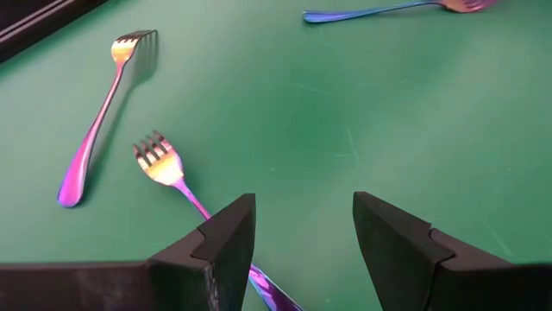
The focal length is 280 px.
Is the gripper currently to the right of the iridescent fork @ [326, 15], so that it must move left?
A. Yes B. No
B.
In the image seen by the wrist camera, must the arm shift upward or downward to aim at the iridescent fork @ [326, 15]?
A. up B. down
A.
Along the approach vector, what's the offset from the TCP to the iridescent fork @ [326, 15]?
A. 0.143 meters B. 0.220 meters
B.
